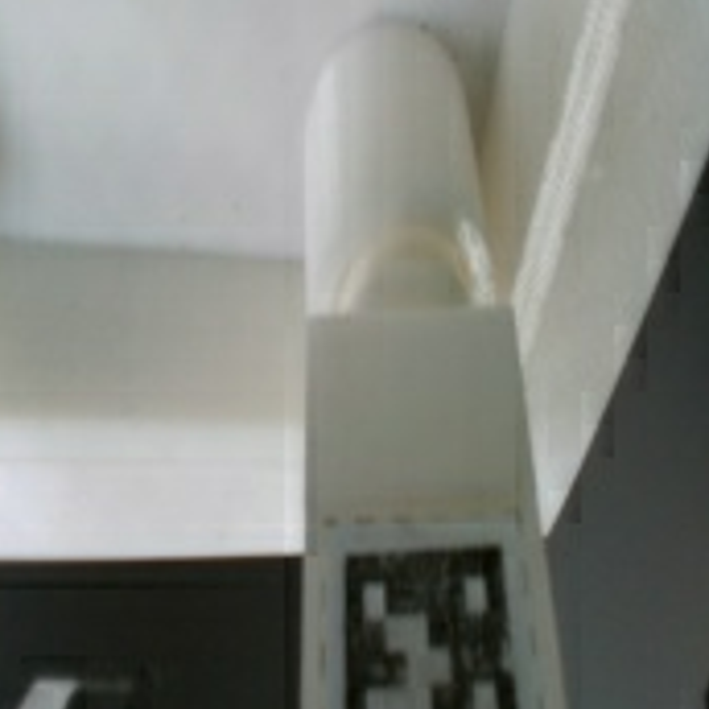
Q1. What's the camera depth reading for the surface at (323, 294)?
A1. About 10.7 centimetres

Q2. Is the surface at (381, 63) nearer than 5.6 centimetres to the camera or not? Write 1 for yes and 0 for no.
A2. 0

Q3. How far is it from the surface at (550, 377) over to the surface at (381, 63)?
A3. About 4.7 centimetres

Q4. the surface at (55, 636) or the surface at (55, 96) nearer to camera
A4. The surface at (55, 96)

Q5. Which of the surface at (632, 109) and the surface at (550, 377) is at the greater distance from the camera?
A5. The surface at (550, 377)

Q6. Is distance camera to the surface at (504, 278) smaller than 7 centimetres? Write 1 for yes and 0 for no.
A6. 0

